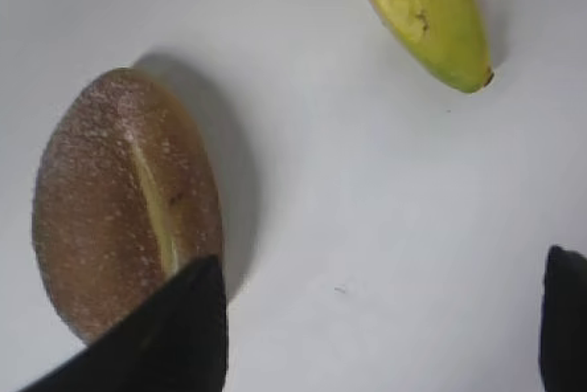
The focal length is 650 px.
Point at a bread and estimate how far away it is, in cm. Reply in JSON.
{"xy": [127, 204], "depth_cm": 24.0}
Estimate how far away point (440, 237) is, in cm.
29.8
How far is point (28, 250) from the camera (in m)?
0.300
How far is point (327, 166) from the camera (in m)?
0.295
